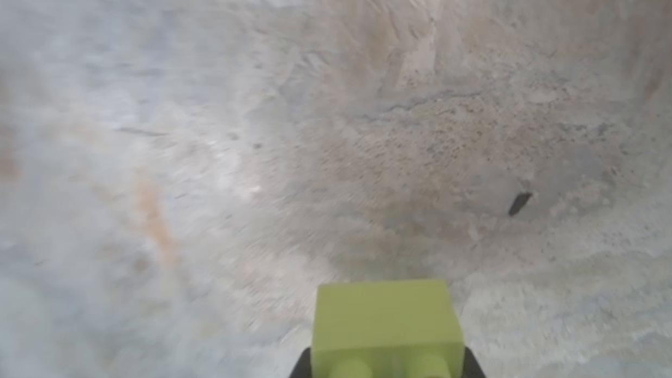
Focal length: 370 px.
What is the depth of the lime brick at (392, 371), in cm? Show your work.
Physical size ≈ 3.1 cm
Edge pixels: (312, 371), (462, 371)
Size in pixels = 462 − 312 = 150 px
Distance = focal length × physical size / size in pixels = 370 × 3.1 / 150 = 7.6 cm
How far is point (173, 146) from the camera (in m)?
0.108
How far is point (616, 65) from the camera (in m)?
0.113
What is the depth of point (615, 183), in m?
0.126
